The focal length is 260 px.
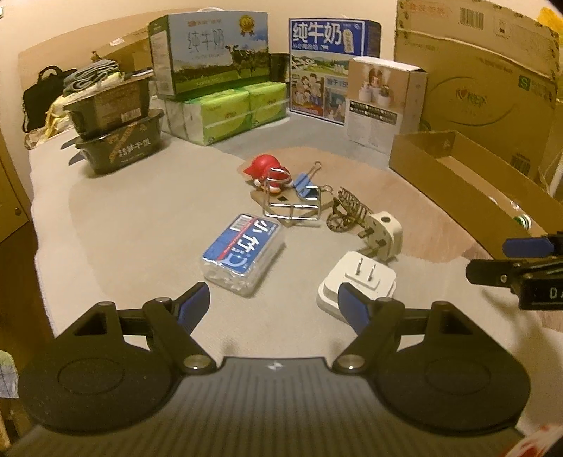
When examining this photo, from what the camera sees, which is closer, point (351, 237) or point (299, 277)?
point (299, 277)

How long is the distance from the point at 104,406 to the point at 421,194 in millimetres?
443

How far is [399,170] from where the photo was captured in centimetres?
41.3

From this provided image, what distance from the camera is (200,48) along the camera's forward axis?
45.1cm

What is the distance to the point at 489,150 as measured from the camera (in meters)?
0.414

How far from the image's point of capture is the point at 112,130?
16.80 inches

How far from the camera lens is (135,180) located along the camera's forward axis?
16.80 inches

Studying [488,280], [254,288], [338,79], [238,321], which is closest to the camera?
[488,280]

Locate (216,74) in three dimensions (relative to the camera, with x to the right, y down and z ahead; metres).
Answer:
(-0.129, -0.331, 0.511)

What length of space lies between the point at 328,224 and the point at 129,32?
1.647 metres

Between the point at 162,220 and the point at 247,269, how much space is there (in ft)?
0.556

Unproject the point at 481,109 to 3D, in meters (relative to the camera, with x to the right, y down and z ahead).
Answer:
(0.438, -0.238, 0.383)

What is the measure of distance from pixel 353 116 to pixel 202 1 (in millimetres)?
1703

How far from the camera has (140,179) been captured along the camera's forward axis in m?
0.426

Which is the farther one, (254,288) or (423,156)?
(423,156)

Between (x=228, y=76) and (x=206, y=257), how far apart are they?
47.6 centimetres

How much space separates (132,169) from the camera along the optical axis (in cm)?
45.7

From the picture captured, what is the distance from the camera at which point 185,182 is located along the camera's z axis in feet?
1.344

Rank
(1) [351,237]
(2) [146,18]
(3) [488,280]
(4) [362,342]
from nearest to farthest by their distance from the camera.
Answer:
1. (4) [362,342]
2. (3) [488,280]
3. (1) [351,237]
4. (2) [146,18]

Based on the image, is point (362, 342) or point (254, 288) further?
point (254, 288)

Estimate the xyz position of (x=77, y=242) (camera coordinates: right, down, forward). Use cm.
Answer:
(-28.2, 3.0, 29.8)

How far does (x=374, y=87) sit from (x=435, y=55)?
18.6 cm

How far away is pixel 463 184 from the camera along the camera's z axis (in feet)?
0.943
